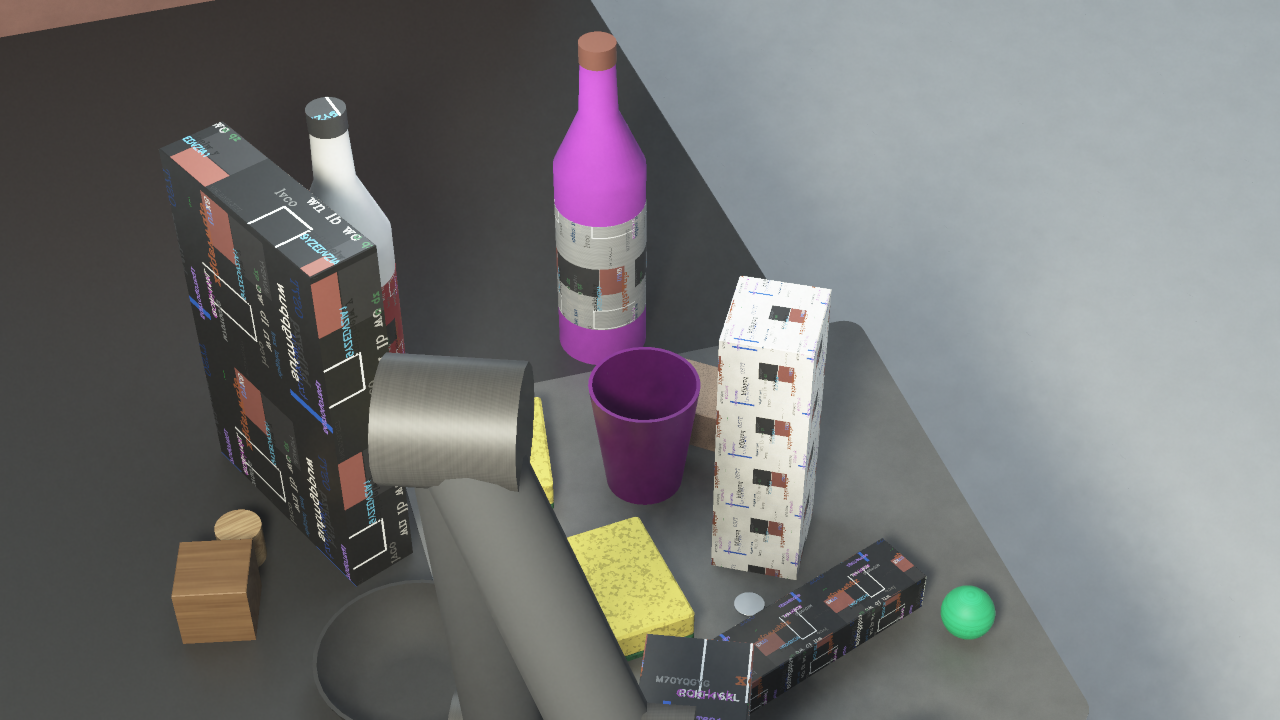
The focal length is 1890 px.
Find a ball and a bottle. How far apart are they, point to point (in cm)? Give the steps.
Ball: pixel (968, 612), depth ≈ 137.5 cm
Bottle: pixel (600, 216), depth ≈ 152.4 cm
Difference across the image ≈ 40.4 cm
Depth difference = 152.4 − 137.5 = 14.9 cm
Straight-line distance = √(difference across the image² + depth difference²) = √(40.4² + 14.9²) = 43.1 cm
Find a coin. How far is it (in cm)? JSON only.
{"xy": [748, 604], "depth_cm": 142.4}
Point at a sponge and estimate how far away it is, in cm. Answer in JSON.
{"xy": [632, 584], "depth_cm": 140.2}
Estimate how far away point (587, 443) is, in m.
1.557
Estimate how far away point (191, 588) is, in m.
1.370
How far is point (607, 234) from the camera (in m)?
1.537
